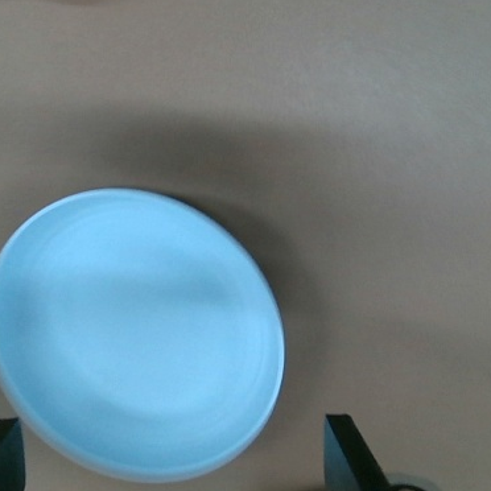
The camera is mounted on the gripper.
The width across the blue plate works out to 20 centimeters.
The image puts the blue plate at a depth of 36 centimeters.
